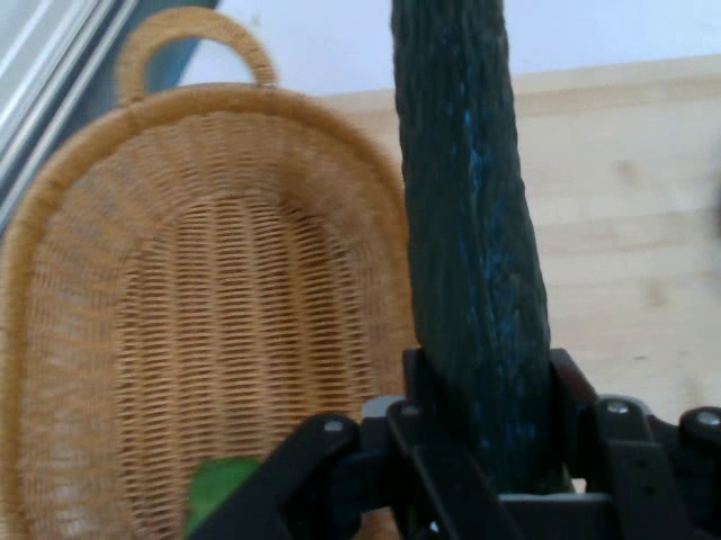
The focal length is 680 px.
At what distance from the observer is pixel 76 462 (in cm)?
39.9

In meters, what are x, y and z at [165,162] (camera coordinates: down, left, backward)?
(-0.074, 0.135, -0.471)

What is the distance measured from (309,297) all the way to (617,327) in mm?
209

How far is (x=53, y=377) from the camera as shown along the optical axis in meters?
0.411

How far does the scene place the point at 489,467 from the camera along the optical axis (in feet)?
0.482

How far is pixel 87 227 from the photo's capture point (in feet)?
1.472

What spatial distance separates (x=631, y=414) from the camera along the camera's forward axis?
0.131 metres

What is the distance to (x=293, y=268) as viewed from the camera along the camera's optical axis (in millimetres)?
464

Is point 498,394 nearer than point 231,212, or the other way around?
point 498,394

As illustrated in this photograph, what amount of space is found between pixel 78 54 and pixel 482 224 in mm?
534

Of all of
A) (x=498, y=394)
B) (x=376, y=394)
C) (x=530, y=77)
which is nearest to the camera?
(x=498, y=394)

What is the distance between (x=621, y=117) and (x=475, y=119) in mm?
428

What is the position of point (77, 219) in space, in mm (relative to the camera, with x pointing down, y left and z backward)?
(-32, 184, -444)

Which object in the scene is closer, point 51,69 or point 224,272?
point 224,272

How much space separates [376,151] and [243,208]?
0.110 metres

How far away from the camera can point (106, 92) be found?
22.65 inches

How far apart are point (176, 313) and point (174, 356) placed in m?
0.030

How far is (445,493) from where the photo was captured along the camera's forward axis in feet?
0.338

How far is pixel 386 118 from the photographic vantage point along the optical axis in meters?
0.540

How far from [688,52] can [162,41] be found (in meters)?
0.415

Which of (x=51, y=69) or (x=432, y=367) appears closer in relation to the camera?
(x=432, y=367)

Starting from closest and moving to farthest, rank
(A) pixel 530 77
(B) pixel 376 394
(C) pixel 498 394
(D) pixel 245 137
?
(C) pixel 498 394 → (B) pixel 376 394 → (D) pixel 245 137 → (A) pixel 530 77

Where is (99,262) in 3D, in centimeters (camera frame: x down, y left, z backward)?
(-0.4, 17.3, -45.3)
